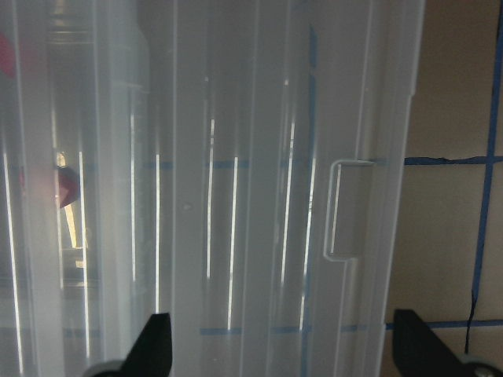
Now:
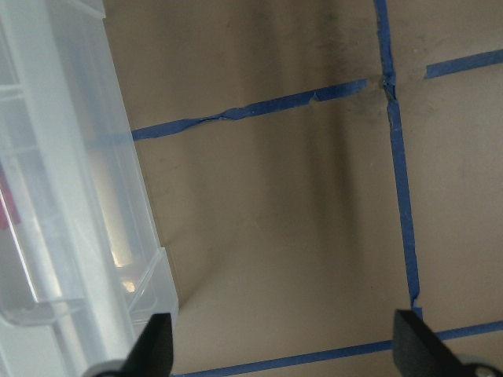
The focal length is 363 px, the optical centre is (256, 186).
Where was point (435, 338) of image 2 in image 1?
on the gripper
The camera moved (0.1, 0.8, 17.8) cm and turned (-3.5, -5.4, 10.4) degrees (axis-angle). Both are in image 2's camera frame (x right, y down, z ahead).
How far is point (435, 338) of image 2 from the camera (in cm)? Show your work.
Same point in image 1: it moves with the camera, so can't triangulate
Depth by eye ≈ 12.0 cm
